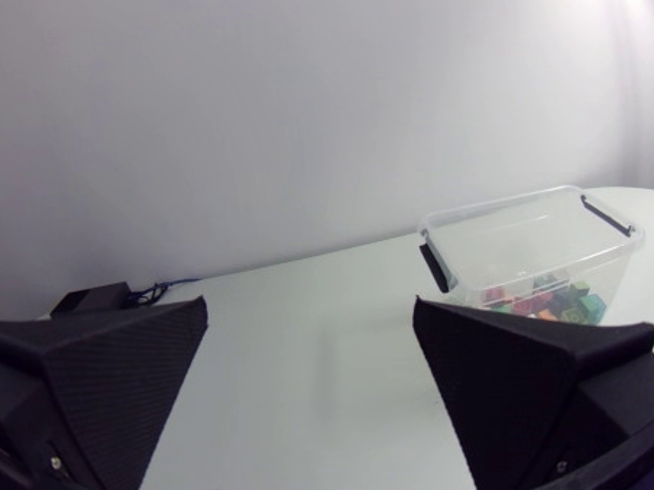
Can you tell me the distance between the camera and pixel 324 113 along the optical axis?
64.8 centimetres

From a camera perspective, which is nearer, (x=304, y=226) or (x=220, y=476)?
(x=220, y=476)

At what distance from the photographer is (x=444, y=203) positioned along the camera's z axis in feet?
2.52

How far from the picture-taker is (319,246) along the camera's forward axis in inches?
30.96

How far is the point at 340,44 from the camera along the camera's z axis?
0.58 m

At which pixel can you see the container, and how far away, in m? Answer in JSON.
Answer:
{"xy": [528, 247], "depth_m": 0.459}

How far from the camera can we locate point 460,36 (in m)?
0.59

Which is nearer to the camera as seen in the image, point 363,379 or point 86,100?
point 363,379

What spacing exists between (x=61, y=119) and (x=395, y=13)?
825 mm

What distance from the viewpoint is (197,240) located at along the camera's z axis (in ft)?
2.46

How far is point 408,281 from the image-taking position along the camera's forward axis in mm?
614

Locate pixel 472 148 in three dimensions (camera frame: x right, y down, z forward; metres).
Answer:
(0.353, -0.227, 0.711)

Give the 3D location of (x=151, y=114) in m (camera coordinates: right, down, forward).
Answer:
(-0.384, -0.282, 0.604)

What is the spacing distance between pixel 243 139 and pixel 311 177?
170 mm

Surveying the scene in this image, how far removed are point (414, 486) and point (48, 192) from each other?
998 millimetres

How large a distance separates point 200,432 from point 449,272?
1.265 ft

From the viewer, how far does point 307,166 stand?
697mm

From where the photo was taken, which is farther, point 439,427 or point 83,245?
point 83,245
